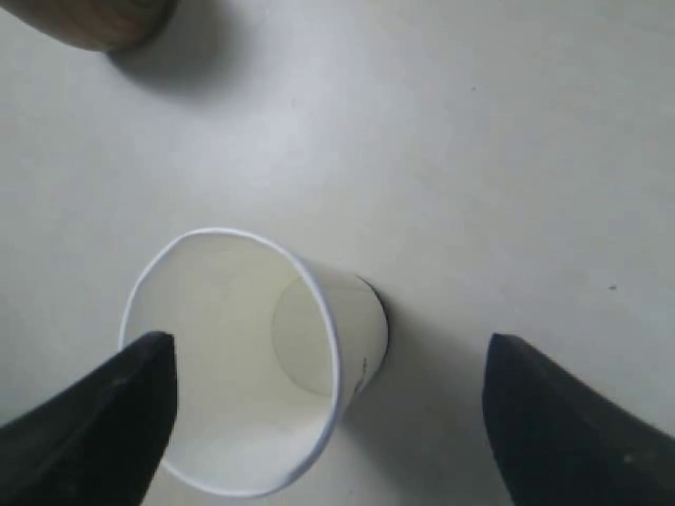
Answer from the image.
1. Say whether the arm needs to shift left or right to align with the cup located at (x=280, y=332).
left
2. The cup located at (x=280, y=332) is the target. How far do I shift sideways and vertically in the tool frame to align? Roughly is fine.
left 2 centimetres, down 5 centimetres
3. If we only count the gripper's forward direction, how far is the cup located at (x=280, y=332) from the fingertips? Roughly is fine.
10 centimetres
